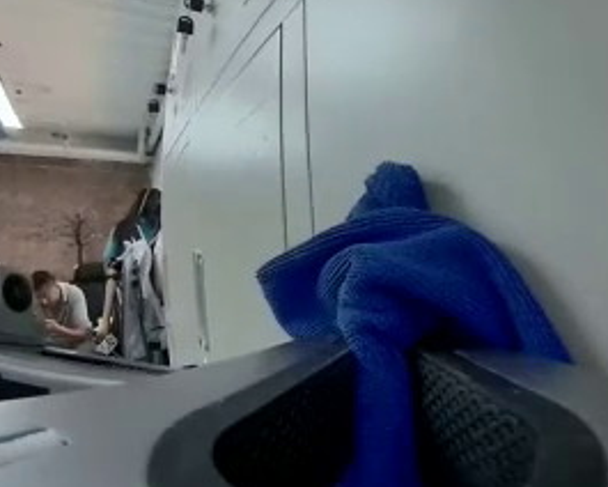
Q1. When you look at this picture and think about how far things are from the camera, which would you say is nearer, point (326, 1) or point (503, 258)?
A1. point (503, 258)

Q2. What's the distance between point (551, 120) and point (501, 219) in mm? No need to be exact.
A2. around 30 millimetres

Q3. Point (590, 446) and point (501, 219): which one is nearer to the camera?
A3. point (590, 446)

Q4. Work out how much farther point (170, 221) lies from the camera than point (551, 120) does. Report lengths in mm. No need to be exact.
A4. around 516 millimetres

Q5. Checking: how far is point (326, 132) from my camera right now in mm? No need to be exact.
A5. around 159 millimetres

